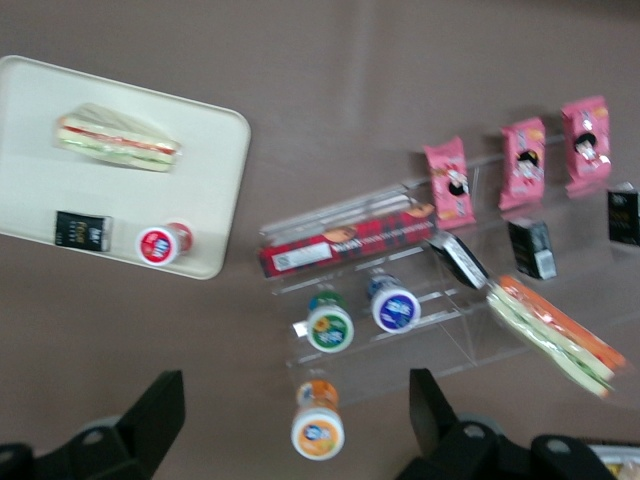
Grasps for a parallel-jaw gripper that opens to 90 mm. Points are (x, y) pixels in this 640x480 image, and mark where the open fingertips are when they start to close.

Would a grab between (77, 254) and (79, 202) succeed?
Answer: Yes

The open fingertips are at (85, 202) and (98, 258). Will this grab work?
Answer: Yes

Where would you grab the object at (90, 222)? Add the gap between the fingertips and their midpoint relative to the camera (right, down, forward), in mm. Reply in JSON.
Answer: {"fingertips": [[85, 253], [88, 206]], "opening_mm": 75, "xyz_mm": [-370, -16, 596]}

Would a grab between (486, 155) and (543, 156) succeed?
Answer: Yes

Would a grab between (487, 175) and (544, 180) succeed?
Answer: Yes

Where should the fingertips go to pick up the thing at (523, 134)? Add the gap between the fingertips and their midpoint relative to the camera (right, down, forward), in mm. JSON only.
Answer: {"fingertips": [[486, 168], [544, 162]], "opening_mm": 89, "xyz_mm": [283, -111, 567]}

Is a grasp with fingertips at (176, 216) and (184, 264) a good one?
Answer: Yes

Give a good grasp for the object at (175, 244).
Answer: [[154, 219], [175, 266]]

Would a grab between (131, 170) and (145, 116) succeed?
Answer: No

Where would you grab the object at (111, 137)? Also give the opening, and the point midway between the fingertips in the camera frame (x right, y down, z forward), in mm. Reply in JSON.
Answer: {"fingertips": [[87, 159], [97, 104]], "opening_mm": 84, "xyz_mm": [-349, -163, 574]}

